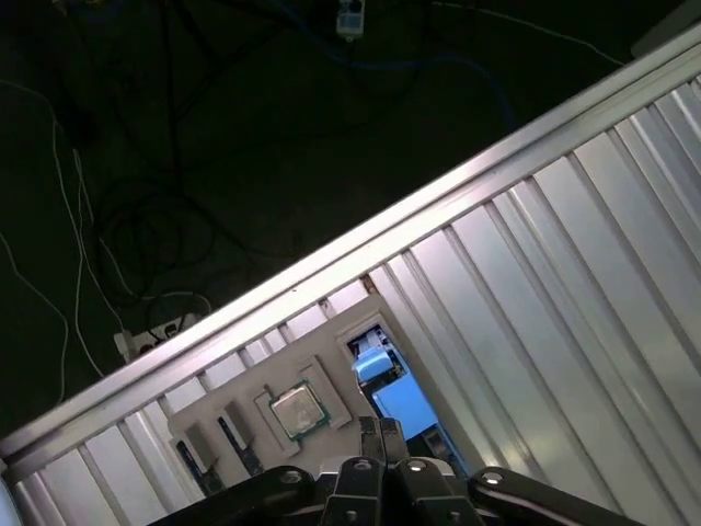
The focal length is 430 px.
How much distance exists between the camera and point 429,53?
1.216m

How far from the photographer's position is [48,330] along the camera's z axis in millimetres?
1230

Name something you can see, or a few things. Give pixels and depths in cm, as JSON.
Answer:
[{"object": "processor chip", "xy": [295, 412], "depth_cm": 34.0}]

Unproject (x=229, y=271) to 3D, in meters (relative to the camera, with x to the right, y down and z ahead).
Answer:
(-0.339, 0.007, 1.213)

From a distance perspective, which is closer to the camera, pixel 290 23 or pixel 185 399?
pixel 185 399

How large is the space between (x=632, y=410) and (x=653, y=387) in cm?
2.6

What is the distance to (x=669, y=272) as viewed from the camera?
1.167ft

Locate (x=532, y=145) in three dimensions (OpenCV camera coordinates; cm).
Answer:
(15.3, -10.3, 36.1)

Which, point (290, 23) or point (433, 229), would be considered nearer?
point (433, 229)

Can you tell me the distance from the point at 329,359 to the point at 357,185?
0.913 m

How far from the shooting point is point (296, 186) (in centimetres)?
121.3

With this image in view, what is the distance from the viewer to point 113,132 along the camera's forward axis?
4.019ft

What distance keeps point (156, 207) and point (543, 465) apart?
1.170 metres

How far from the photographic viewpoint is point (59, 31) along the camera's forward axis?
4.028 ft

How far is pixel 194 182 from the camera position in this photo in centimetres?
121.8

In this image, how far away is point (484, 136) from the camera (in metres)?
1.211

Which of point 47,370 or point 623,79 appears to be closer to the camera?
point 623,79

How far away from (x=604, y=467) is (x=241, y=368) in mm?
311
